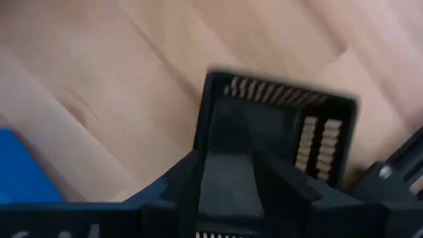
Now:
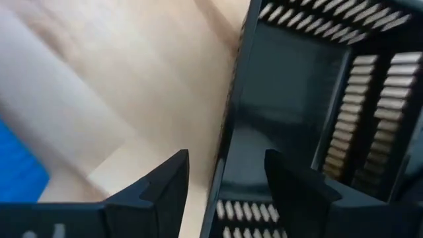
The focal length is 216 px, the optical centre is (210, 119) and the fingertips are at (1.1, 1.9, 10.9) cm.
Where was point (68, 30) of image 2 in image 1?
[89, 106]
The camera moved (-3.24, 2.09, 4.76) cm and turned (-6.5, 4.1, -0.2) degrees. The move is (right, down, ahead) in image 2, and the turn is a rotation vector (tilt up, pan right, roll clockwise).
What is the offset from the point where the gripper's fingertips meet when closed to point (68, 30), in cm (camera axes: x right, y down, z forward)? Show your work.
In image 1: (89, 106)
Lens distortion: small
Corrected for the turn = (89, 106) rotated by (6.5, -4.1, 0.2) degrees = (66, 79)
Disparity in y = 79 - 30 = 49 px
Pixels from centre = 79 - 119 = -40 px
Depth = (focal length · move down - pixels from centre · move ahead) / disparity = (216 · 2.09 - (-40) · 4.76) / 49 = (451.44 - (-190.4)) / 49 = 641.84 / 49 = 13.1 cm
Right of the camera = (x - centre x) · depth / focal length = (68 - 210) · 13.1 / 216 = -8.6 cm
Down from the camera = (y - centre y) · depth / focal length = (30 - 119) · 13.1 / 216 = -5.4 cm
Offset = (right, down, depth) - fingertips = (-8.6, -5.4, 13.1) - (1.1, 1.9, 10.9) = (-9.7, -7.3, 2.2) cm
Between the fingers? no
